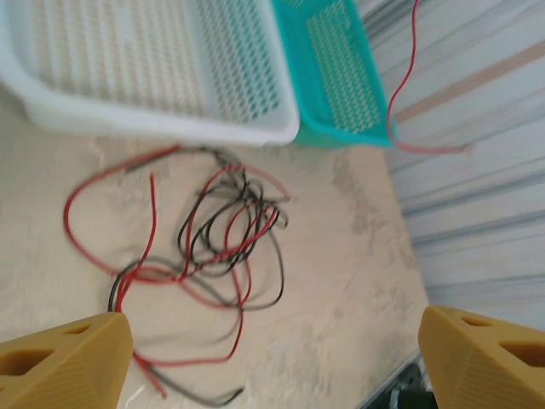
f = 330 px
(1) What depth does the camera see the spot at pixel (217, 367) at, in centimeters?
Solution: 32.7
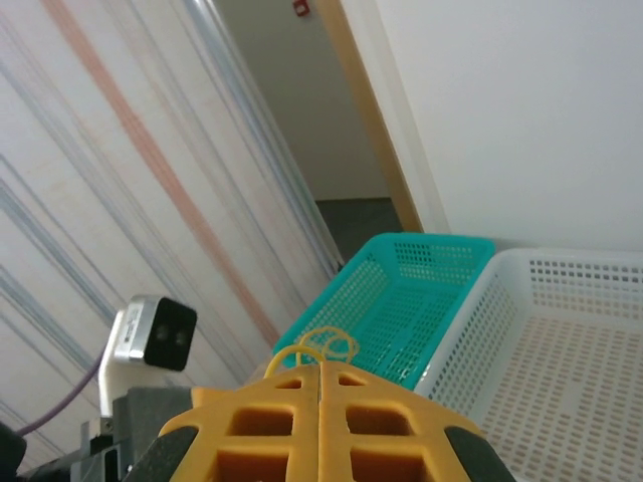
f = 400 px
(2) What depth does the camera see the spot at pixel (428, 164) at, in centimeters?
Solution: 78.3
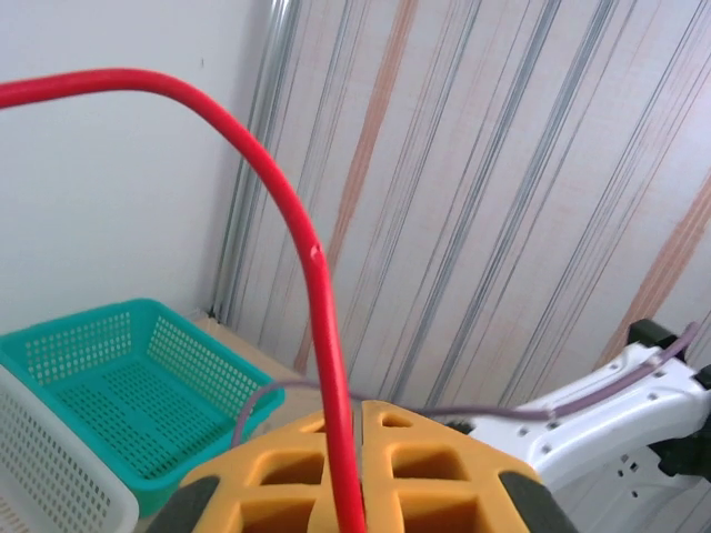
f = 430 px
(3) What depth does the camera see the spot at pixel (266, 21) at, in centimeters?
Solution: 84.6
